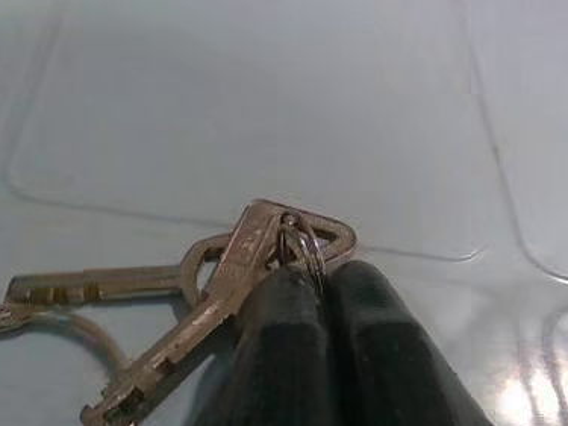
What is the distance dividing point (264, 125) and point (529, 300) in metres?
0.062

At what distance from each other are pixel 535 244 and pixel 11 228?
0.314ft

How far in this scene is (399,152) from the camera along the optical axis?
0.413 feet

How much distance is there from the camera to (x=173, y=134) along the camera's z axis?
128 mm

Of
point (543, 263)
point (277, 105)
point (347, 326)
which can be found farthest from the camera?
point (277, 105)

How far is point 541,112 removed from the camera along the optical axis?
0.135 meters

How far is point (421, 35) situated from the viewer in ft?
0.495

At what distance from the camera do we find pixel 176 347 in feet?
0.332

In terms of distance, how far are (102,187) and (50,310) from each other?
27 millimetres

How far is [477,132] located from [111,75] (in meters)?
0.081

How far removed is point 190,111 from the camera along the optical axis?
13.2 cm

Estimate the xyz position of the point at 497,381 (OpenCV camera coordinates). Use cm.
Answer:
(3.4, 2.7, 9.7)

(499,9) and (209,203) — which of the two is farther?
(499,9)

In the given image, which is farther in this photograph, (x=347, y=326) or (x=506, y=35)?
(x=506, y=35)

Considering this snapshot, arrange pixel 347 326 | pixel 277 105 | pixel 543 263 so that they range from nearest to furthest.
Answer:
pixel 347 326 < pixel 543 263 < pixel 277 105

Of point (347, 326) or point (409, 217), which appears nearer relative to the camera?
point (347, 326)

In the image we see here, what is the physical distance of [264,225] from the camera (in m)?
0.114

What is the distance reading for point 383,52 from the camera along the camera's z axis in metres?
0.147

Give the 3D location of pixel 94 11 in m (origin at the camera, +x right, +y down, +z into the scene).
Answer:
(-0.047, -0.049, 0.155)

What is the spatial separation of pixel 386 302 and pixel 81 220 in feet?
0.189

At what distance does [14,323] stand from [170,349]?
0.086 feet

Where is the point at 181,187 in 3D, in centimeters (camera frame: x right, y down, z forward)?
(-2.0, -0.5, 11.8)

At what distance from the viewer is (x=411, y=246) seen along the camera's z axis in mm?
111
